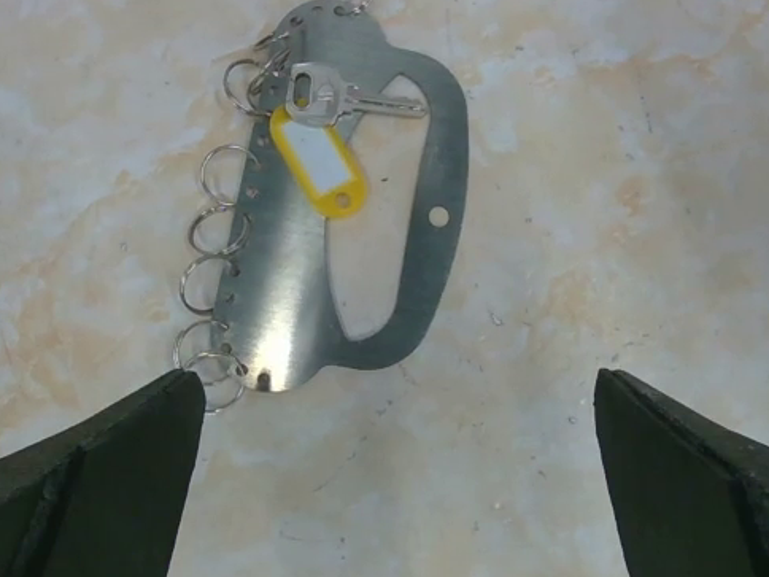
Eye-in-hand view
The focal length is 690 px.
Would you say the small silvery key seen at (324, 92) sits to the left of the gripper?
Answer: yep
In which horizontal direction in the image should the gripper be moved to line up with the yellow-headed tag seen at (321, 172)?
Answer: left
